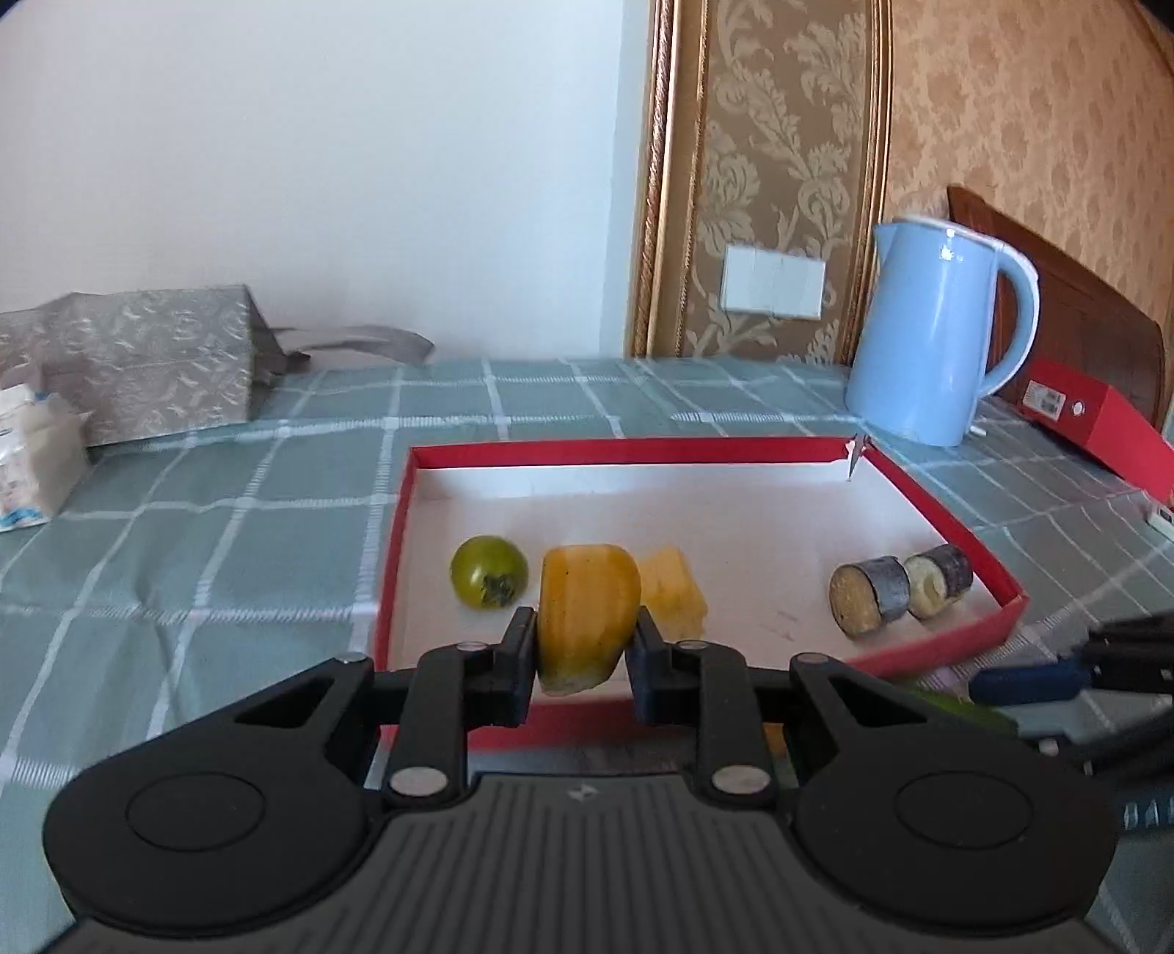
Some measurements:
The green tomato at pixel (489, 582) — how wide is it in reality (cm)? 3.4
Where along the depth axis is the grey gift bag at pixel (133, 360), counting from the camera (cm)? 33.5
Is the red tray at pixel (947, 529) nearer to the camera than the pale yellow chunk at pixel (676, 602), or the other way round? pale yellow chunk
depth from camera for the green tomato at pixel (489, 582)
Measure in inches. 8.9
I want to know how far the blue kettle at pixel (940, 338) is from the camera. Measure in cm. 45.4
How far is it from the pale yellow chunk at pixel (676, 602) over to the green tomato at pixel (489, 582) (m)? 0.078
